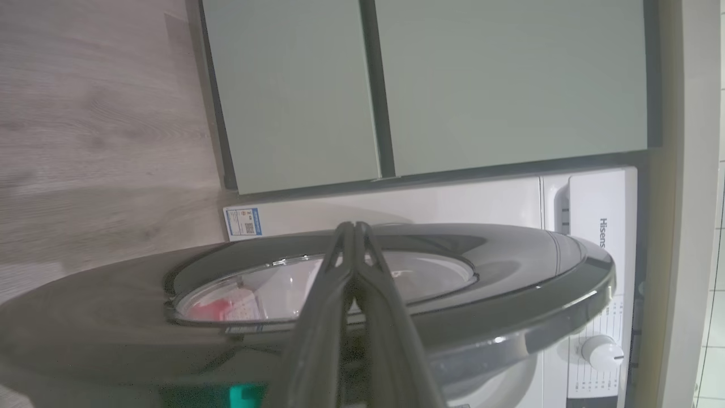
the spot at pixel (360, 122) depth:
49 cm.
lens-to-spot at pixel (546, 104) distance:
40 cm.
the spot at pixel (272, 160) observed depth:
56 cm.
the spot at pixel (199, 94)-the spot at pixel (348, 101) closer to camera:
The spot at pixel (348, 101).
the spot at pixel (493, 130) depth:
42 cm.
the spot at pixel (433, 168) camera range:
46 cm.
